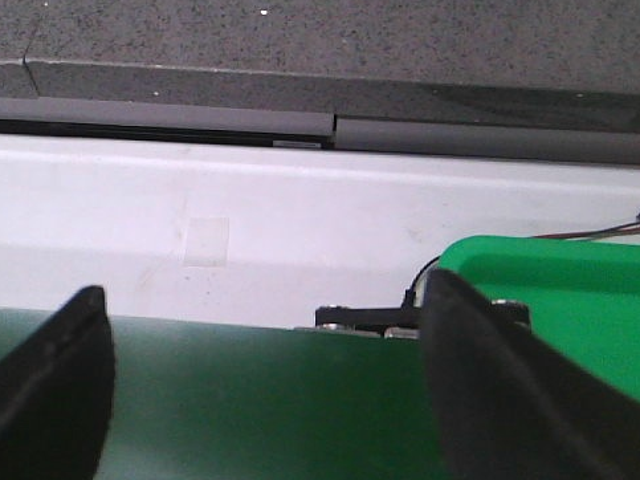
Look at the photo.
- sideways alignment to the green tray at column 581, row 299: Right: 21.2 cm
- the green belt at column 237, row 405 left or right of hand: Left
- the green tray at column 581, row 299 approach depth from the jaw tips: 28.2 cm
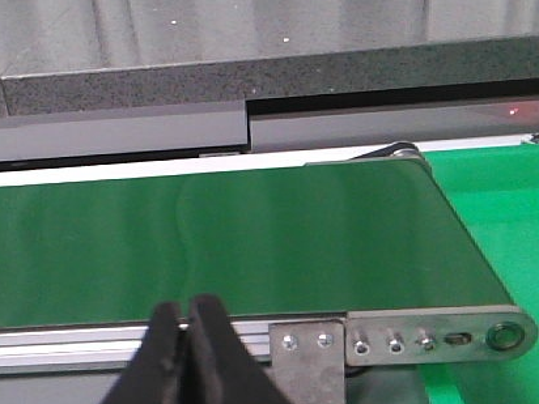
- sideways alignment to the metal end bracket at column 399, row 340: Right: 9.3 cm
- the metal end bracket at column 399, row 340 approach depth from the jaw tips: 14.7 cm
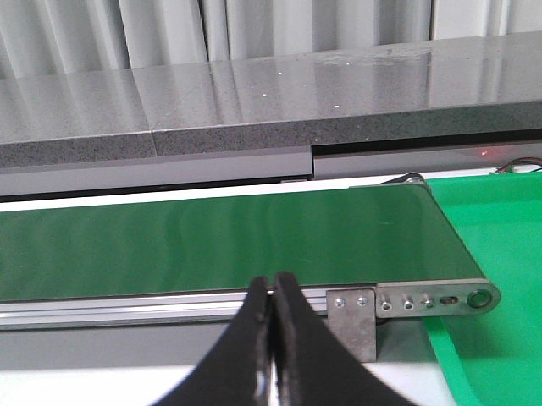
- sideways alignment to the green tray at column 500, row 244: Right: 23.4 cm
- the green tray at column 500, row 244 approach depth from the jaw tips: 29.0 cm
